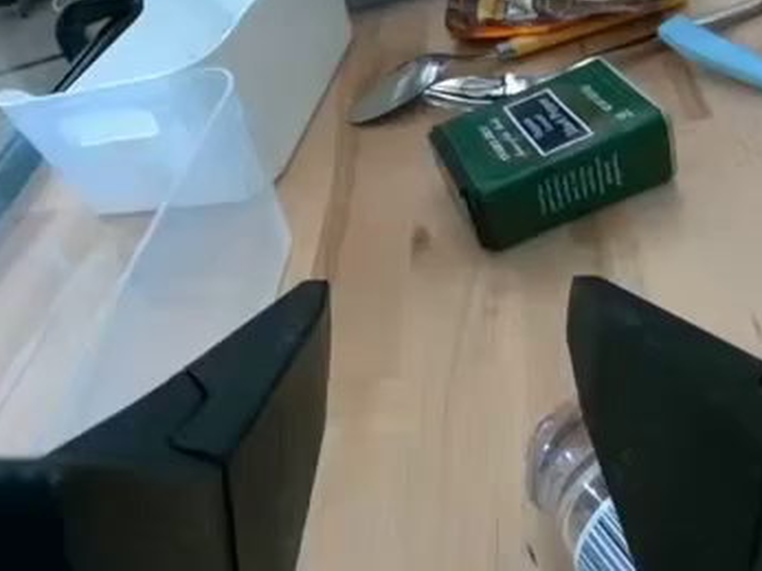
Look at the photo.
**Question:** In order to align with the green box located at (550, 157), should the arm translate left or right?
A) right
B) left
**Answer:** A

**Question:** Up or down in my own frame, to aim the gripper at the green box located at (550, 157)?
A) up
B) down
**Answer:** B

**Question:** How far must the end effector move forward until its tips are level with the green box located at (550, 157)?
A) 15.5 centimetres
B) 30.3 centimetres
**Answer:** A

